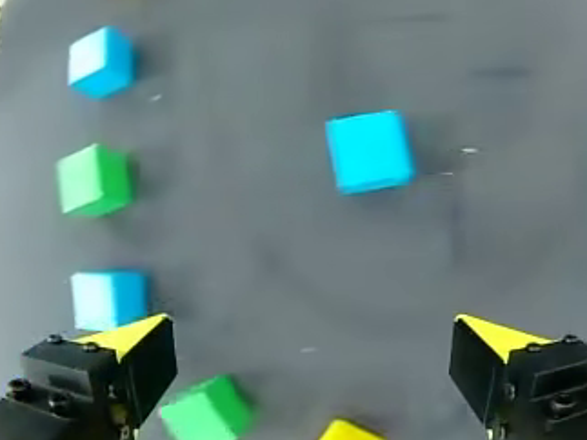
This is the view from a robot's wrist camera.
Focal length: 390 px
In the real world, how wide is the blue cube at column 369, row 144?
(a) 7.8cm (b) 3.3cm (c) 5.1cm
(b)
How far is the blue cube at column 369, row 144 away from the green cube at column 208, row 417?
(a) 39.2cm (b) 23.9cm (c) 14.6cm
(c)
